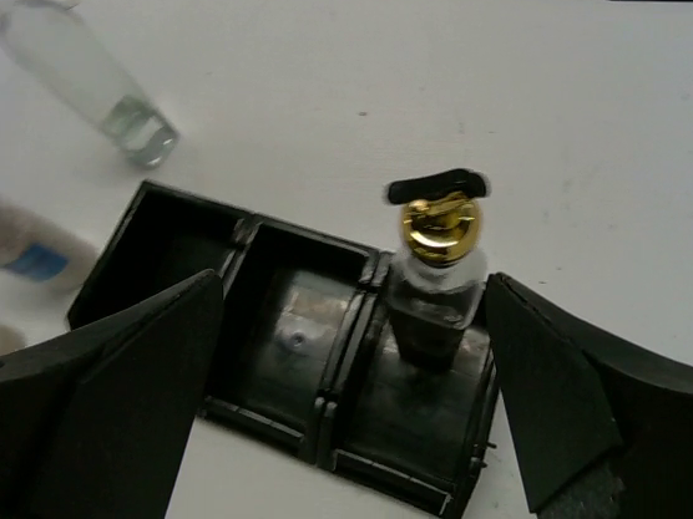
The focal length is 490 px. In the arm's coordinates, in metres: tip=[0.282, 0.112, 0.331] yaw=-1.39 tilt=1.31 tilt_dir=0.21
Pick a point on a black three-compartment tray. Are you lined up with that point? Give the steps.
Black three-compartment tray: pixel (308, 378)
Going straight down, the gripper lands at: (409, 390)
Error right in the picture ≈ -0.093 m
Error up in the picture ≈ 0.010 m
Picture right, in the arm's axes = (cos(yaw), sin(yaw)) = (cos(-1.39), sin(-1.39)) = (0.180, -0.984)
Picture up, in the arm's axes = (-sin(yaw), cos(yaw)) = (0.984, 0.180)
Move = error right × picture right + error up × picture up = -0.093 × (0.180, -0.984) + 0.010 × (0.984, 0.180) = (-0.007, 0.093) m
Target = tip + move = (0.282, 0.112) + (-0.007, 0.093) = (0.275, 0.205) m
Length of the move = √((-0.007)² + 0.093²) = 0.093 m
Lined up (within 0.02 m)? 0.093 ≥ 0.02, so no
